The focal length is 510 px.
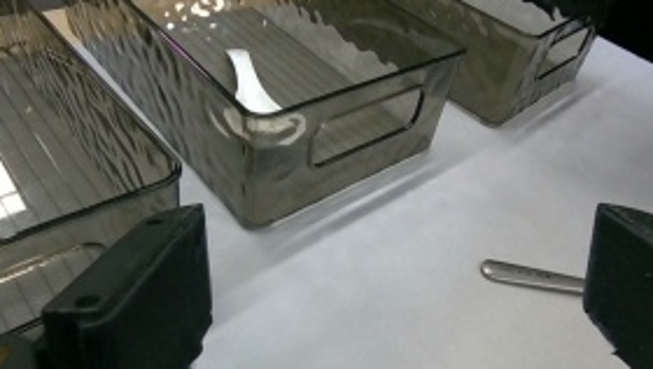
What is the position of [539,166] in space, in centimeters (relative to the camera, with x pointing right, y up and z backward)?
(15.2, 1.2, -35.2)

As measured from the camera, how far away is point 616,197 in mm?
339

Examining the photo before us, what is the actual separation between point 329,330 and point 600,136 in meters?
0.288

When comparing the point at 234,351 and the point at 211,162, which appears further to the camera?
the point at 211,162

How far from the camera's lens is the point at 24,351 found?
6.3 cm

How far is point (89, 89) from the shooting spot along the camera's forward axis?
0.795 feet

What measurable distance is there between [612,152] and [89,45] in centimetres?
39.6

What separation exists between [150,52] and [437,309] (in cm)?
20.8

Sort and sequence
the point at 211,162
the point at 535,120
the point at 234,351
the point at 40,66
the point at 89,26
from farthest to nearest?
1. the point at 535,120
2. the point at 89,26
3. the point at 40,66
4. the point at 211,162
5. the point at 234,351

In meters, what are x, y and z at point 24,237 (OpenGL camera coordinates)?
(-0.093, -0.016, -0.162)

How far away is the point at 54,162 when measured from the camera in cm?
29.1

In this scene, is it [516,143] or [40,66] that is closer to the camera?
[40,66]

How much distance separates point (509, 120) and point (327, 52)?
6.03 inches

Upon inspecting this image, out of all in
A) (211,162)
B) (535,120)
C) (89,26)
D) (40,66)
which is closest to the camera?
(211,162)

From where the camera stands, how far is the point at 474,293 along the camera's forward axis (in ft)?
0.862

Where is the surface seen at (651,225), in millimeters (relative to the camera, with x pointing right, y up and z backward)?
(55, -7, -82)

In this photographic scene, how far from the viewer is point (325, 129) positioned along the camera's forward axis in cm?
34.1

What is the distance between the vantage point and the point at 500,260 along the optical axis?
283 mm

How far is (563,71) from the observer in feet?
1.350

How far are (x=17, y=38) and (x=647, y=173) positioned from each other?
1.450 ft

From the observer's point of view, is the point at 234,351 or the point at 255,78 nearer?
the point at 234,351

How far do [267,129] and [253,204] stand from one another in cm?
4.8

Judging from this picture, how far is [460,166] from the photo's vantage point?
1.114ft
